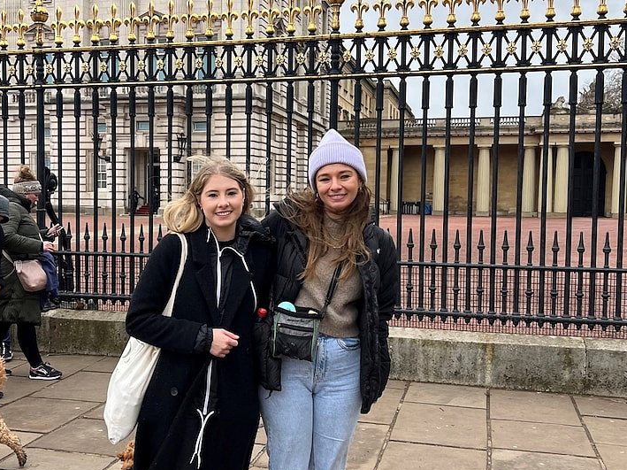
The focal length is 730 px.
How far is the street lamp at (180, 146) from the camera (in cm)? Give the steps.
Opposite edges: (183, 133), (178, 163)
Actual size ≈ 37.6 cm
Size in pixels = √((183 − 178)² + (163 − 133)²) = 30 px
Distance = focal length × actual size / size in pixels = 730 × 37.6 / 30 = 914.9 cm
